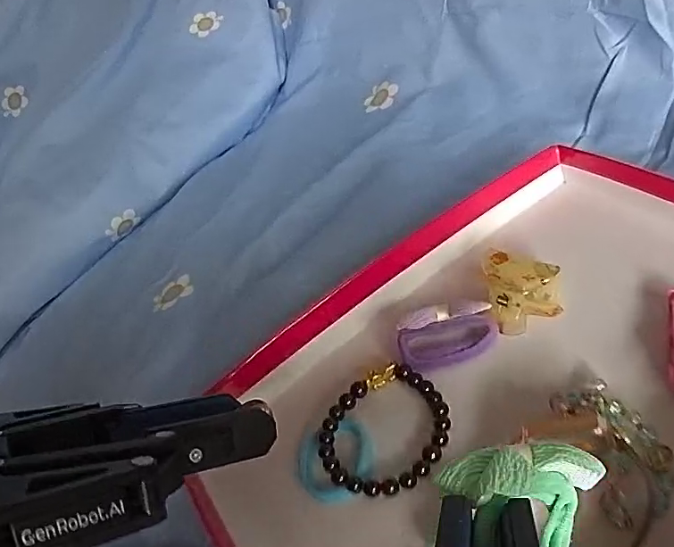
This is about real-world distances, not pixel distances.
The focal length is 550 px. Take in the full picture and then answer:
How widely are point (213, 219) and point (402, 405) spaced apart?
382 millimetres

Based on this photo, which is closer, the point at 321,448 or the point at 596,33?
the point at 321,448

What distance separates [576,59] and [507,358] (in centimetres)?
33.6

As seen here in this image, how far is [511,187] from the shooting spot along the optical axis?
0.321 meters

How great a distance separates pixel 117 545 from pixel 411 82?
52.5 centimetres

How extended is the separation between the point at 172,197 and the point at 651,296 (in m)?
0.602

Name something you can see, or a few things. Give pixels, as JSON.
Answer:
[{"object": "green hair tie", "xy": [520, 472]}]

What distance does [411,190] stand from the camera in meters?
0.432

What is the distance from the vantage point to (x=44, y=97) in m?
0.681

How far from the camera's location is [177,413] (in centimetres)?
21.4

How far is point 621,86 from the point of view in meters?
0.407

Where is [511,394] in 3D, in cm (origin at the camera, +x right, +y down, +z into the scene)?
(7.6, 5.3, 22.7)

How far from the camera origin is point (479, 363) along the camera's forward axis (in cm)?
24.9

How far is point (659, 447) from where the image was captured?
0.561ft

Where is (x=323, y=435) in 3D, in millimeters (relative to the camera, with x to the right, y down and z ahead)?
(-7, 72, 242)

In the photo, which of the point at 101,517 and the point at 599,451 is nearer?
the point at 101,517

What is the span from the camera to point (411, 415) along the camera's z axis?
0.789 feet

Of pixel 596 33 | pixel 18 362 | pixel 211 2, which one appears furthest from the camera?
pixel 211 2
